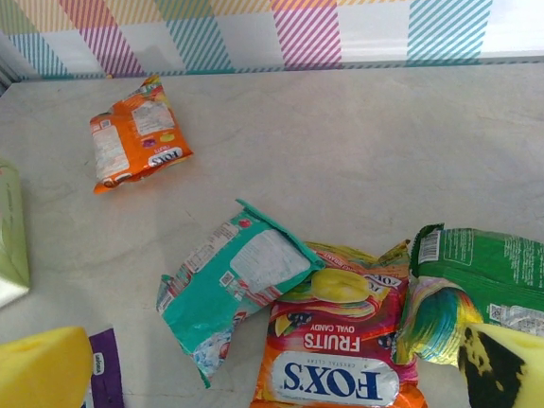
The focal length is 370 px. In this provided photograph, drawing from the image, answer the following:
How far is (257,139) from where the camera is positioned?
480 millimetres

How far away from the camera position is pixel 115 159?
463mm

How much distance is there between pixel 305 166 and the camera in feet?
1.43

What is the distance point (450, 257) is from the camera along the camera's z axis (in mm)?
291

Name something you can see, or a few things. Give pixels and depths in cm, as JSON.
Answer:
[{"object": "green packet", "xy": [500, 279], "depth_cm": 28.1}, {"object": "teal packet", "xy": [230, 284], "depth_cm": 31.9}]

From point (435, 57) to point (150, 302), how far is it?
46.3cm

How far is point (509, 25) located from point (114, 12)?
0.54 meters

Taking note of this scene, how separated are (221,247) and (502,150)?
0.31 meters

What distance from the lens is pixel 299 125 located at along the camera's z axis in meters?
0.48

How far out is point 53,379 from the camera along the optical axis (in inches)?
3.09

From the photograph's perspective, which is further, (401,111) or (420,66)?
(420,66)

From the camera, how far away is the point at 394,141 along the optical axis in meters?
0.43

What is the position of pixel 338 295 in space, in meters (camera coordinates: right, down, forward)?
(0.054, 0.075, 0.306)

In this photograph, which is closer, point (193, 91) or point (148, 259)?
point (148, 259)

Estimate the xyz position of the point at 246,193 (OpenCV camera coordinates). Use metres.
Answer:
(-0.030, -0.012, 0.435)

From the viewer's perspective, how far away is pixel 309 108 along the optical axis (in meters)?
0.49

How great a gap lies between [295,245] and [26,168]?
472mm
